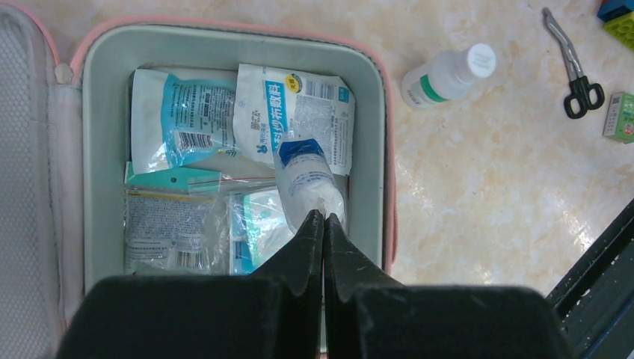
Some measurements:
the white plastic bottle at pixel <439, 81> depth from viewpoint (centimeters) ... 29
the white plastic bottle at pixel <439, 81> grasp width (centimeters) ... 4
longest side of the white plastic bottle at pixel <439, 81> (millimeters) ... 101
